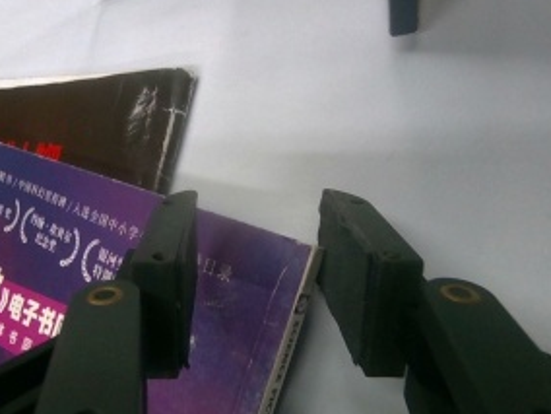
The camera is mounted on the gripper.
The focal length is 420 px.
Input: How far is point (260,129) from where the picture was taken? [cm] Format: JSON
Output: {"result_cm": 12.8}
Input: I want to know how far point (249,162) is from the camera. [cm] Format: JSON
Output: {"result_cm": 12.8}
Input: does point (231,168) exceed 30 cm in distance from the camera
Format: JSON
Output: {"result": false}
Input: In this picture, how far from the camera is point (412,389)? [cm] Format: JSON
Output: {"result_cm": 7.1}
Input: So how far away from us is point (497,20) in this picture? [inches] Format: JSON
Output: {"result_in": 4.2}
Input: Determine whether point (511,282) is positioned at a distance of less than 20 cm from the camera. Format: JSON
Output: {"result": true}
